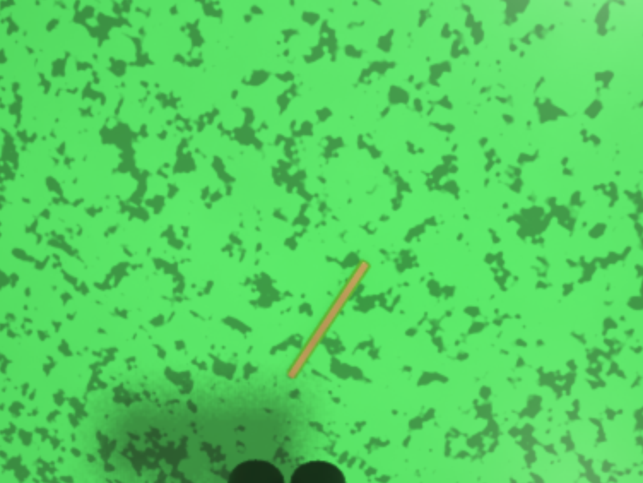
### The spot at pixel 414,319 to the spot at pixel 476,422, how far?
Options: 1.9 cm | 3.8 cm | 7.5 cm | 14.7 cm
3.8 cm

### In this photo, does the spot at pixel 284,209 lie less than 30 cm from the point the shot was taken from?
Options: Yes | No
Yes

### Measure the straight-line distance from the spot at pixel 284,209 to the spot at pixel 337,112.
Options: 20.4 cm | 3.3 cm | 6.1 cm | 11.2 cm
3.3 cm

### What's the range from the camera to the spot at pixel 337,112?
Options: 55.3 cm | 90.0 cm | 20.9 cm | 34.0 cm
20.9 cm

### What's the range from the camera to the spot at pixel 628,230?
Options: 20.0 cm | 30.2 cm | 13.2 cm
20.0 cm

